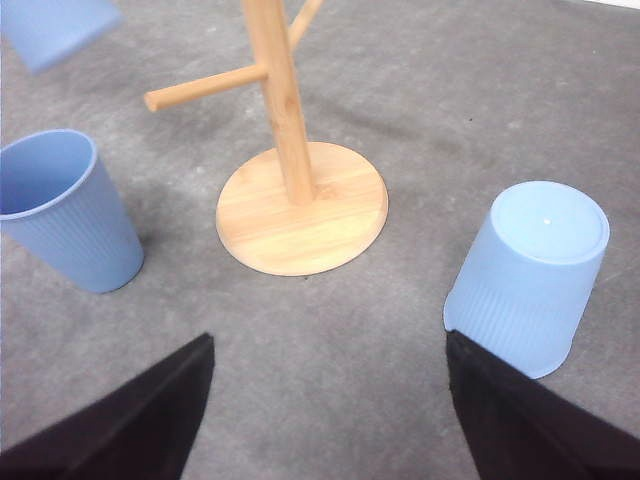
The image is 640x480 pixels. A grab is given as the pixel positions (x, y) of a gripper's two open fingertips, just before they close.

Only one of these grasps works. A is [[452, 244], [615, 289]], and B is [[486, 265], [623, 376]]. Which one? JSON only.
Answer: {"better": "A", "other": "finger_hits_object"}

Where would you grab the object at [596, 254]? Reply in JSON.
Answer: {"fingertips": [[457, 236], [611, 298]]}

